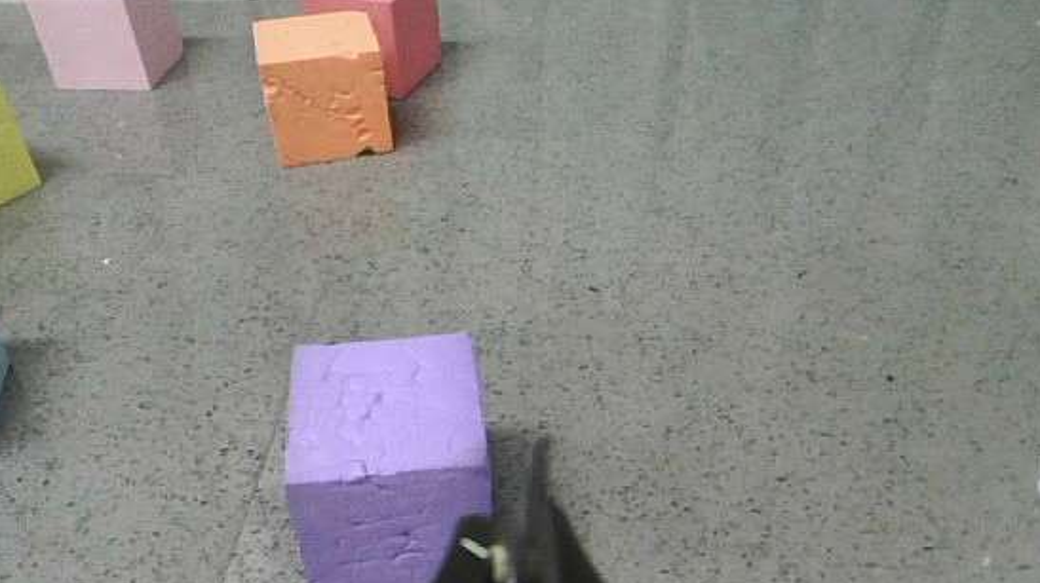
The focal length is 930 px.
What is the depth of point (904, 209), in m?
0.460
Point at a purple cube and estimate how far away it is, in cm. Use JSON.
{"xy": [385, 439], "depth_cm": 27.4}
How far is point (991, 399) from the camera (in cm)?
35.8
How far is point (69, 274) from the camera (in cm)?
44.6
